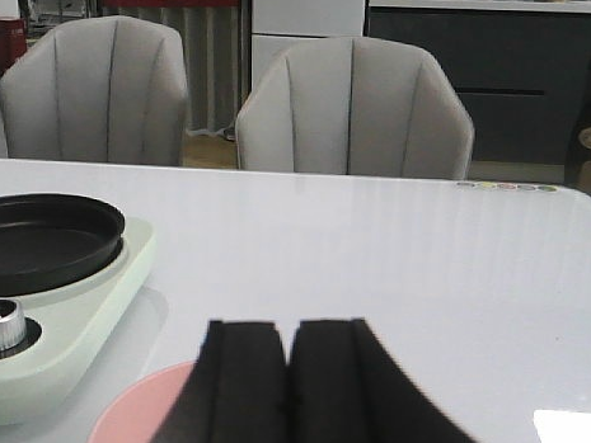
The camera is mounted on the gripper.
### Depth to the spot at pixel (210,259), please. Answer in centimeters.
About 63.5 centimeters

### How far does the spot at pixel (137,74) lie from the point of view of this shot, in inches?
About 62.8 inches

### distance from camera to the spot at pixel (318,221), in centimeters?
About 74.8 centimeters

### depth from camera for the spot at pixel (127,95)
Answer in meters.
About 1.618 meters

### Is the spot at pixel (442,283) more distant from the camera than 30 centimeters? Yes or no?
Yes

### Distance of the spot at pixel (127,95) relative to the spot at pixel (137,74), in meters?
About 0.064 meters

